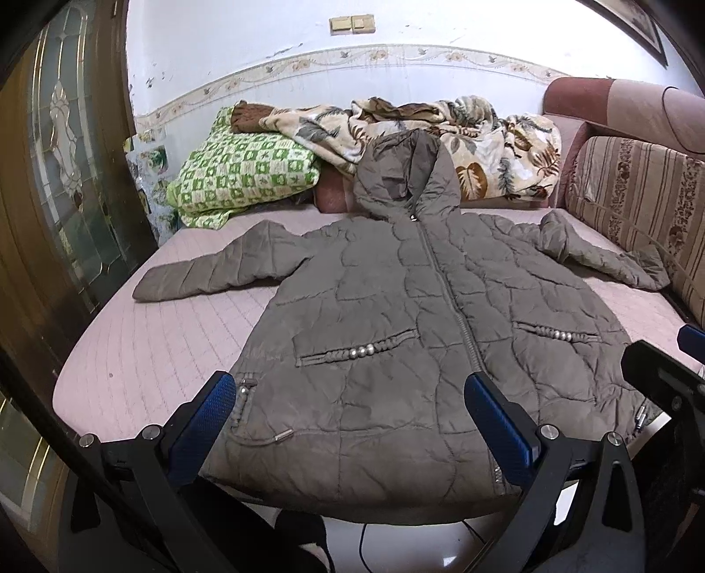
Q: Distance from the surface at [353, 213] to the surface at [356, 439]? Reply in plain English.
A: The surface at [356, 439] and the surface at [353, 213] are 673 millimeters apart.
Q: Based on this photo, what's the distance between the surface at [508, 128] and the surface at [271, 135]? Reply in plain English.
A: Taking depth into account, the surface at [508, 128] and the surface at [271, 135] are 808 millimeters apart.
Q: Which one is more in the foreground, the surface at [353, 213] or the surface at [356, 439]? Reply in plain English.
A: Of the surface at [353, 213] and the surface at [356, 439], the one in front from the camera's view is the surface at [356, 439].
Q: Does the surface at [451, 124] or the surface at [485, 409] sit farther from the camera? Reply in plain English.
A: Measured from the camera, the farther of the surface at [451, 124] and the surface at [485, 409] is the surface at [451, 124].
